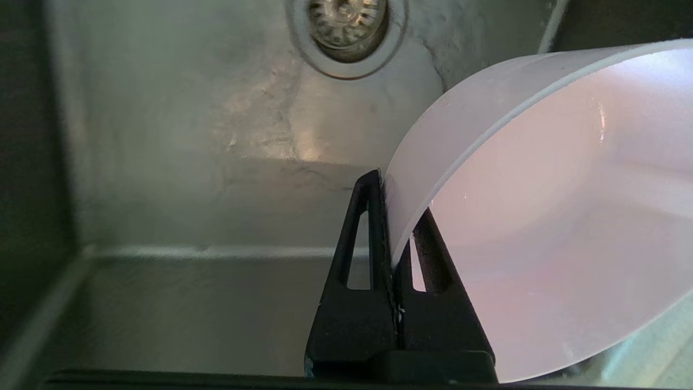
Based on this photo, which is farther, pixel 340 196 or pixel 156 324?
pixel 340 196

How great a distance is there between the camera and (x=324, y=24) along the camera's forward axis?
321 mm

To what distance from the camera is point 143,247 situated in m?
0.360

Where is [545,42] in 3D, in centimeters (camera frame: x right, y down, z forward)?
(22.0, -17.5, 38.7)

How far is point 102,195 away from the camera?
0.333m

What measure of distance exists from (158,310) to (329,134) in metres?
0.228

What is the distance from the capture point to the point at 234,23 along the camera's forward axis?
30.2 cm

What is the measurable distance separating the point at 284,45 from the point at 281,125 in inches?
2.94

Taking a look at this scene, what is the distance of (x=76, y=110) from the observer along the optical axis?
0.979 feet

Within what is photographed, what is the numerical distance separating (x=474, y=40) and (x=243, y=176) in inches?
10.91

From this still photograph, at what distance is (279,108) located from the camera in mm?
344

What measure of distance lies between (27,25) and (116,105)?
74 millimetres

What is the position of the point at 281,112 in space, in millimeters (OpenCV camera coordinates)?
(-65, -86, 346)

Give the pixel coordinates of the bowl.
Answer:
(551,216)

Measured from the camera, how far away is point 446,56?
36.3 centimetres

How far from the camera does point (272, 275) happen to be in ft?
1.174
